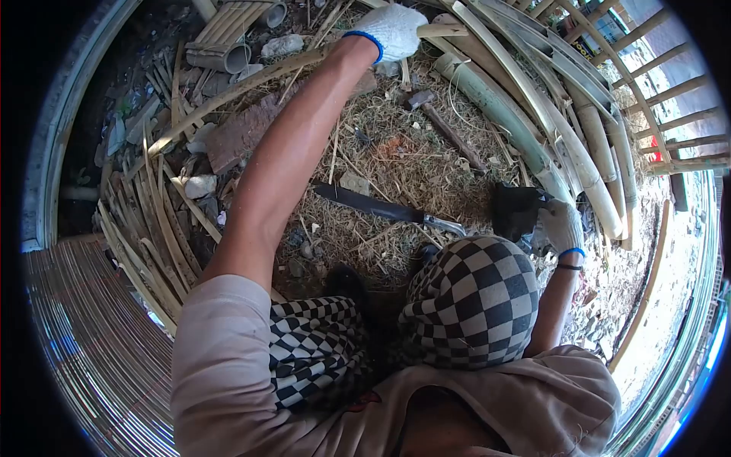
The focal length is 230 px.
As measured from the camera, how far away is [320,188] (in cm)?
55.7

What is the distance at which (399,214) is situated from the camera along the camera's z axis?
562mm

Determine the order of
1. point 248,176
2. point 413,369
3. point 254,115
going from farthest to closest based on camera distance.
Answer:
point 254,115, point 413,369, point 248,176

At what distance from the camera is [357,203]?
1.878 ft

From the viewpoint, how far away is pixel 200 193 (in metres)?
0.51

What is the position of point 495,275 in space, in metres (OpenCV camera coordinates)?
(0.099, 0.043, 0.183)

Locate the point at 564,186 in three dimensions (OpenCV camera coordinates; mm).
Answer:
(579, -126, 562)

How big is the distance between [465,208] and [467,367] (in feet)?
1.46

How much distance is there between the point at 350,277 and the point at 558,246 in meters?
0.47

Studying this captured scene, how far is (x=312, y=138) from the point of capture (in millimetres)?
233

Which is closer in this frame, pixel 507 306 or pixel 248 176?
pixel 507 306

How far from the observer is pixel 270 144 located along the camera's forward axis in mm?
207

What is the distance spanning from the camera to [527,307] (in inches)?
6.67

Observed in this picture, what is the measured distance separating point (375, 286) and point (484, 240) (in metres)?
0.41

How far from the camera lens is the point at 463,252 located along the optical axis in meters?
0.22

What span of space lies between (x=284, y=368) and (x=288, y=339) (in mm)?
49

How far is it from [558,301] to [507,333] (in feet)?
0.84

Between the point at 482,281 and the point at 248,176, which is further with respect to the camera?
the point at 248,176

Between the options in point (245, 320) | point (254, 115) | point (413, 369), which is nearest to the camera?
point (245, 320)

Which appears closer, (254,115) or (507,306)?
(507,306)

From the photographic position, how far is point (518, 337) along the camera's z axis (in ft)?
0.57

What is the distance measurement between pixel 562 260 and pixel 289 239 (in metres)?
0.61

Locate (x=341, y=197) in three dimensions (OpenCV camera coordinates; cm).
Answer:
(-9.5, -7.0, 56.6)
